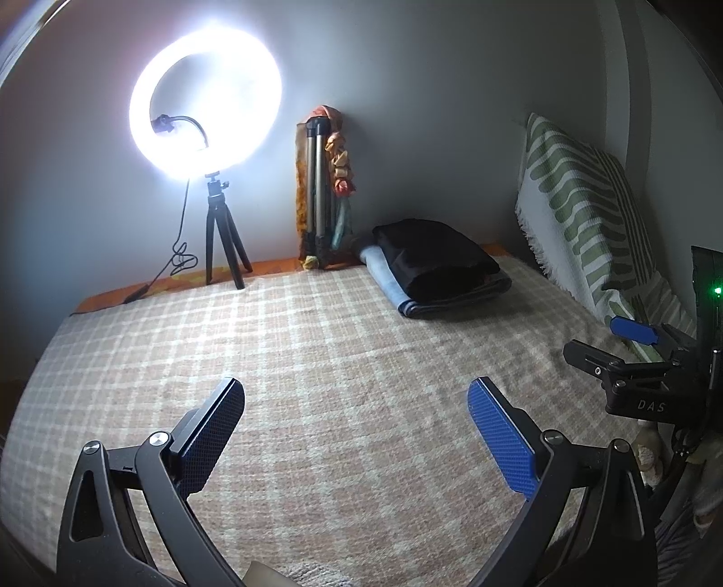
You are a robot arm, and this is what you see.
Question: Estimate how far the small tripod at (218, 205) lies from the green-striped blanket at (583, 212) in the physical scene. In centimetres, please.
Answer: 76.0

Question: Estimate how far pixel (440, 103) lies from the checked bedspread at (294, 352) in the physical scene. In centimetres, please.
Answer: 57.9

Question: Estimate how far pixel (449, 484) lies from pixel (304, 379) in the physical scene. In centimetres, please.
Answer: 19.7

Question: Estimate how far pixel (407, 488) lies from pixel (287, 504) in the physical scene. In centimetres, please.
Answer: 10.7

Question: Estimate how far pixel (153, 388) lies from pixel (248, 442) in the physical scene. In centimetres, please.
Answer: 16.2

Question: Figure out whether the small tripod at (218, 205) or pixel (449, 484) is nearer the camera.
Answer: pixel (449, 484)

